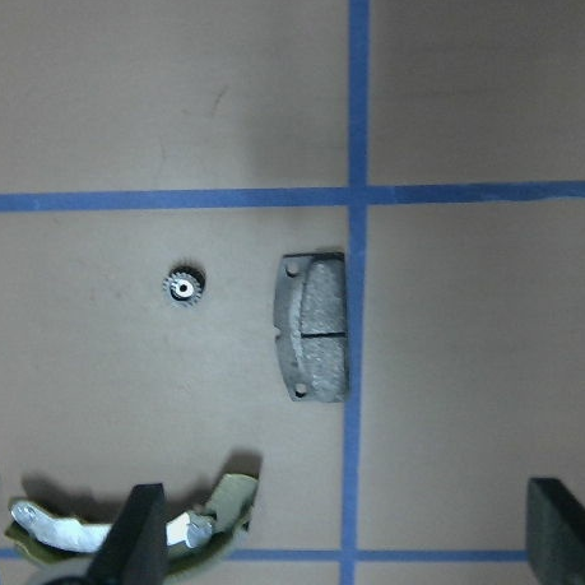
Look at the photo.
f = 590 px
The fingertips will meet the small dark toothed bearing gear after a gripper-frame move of 76 mm to the left, 36 mm up and 171 mm forward.
